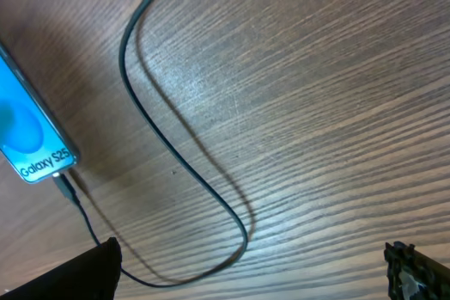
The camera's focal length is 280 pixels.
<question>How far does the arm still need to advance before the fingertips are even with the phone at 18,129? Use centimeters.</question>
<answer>about 16.5cm</answer>
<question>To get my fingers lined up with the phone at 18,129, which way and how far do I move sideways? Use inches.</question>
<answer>8.6in to the left</answer>
